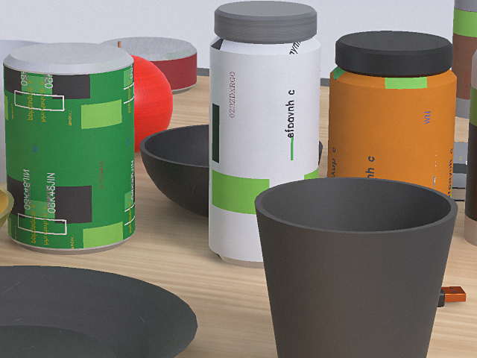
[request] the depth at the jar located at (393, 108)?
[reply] 90.1 cm.
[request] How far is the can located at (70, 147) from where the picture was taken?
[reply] 92.0 cm.
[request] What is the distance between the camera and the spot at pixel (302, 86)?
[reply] 89.4 cm.
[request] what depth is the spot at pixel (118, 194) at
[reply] 94.1 cm.
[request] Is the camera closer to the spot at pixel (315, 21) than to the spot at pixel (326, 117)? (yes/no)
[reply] Yes.
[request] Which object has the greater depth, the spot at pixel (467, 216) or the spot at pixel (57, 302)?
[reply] The spot at pixel (467, 216).
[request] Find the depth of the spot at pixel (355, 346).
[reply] 71.6 cm.
